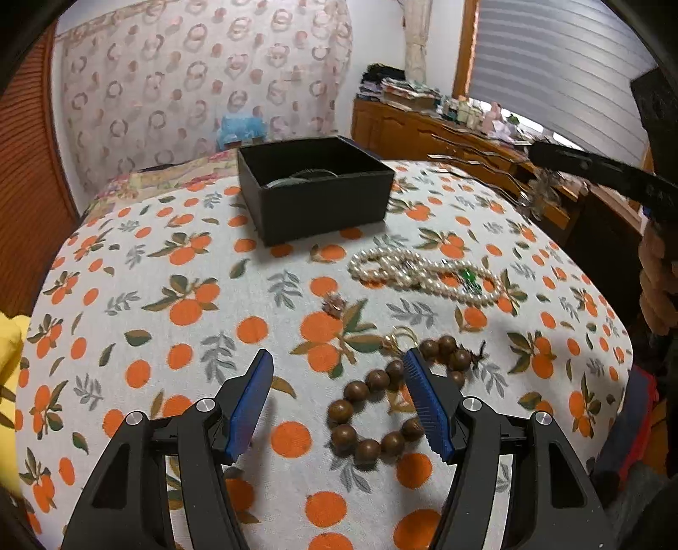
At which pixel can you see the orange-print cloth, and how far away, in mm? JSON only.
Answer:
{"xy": [170, 296], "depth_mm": 172}

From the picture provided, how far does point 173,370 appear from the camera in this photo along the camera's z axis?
0.441ft

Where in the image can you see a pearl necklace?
[424, 274]

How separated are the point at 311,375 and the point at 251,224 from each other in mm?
164

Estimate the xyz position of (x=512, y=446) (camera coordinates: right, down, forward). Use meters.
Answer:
(0.056, 0.051, 0.058)

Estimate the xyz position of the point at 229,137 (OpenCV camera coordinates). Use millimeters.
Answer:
(-813, -1127, 1591)

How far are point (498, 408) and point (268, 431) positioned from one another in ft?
0.470

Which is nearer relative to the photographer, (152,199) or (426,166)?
(152,199)

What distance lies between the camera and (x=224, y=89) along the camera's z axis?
1376 millimetres

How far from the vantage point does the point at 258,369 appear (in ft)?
0.333

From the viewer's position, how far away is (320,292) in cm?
19.1

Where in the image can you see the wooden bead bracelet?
(365, 423)

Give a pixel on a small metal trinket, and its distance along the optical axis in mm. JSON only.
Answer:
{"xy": [333, 304], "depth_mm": 184}

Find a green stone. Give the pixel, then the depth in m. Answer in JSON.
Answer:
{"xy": [469, 274], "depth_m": 0.221}

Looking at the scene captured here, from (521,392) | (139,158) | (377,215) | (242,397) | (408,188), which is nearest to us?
(242,397)

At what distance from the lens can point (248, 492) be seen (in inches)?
3.74

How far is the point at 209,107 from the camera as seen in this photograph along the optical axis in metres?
1.416

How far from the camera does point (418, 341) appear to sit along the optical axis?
0.168 m

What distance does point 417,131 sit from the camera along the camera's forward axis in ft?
4.781

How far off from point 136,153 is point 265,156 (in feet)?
6.473

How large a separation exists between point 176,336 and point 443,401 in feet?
0.535

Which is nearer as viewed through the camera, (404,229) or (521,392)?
(521,392)
